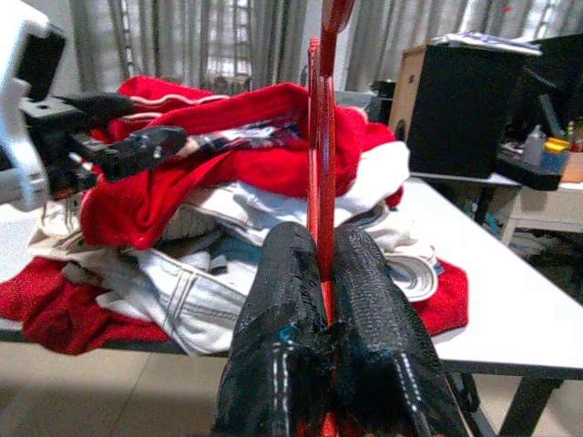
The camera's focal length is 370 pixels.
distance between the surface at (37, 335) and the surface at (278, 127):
0.282m
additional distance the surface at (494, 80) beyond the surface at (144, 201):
0.611m
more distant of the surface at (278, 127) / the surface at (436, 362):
the surface at (278, 127)
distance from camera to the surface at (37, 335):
0.300m
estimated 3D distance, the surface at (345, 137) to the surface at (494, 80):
0.783m
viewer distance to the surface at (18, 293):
0.326m
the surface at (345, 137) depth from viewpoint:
0.320m
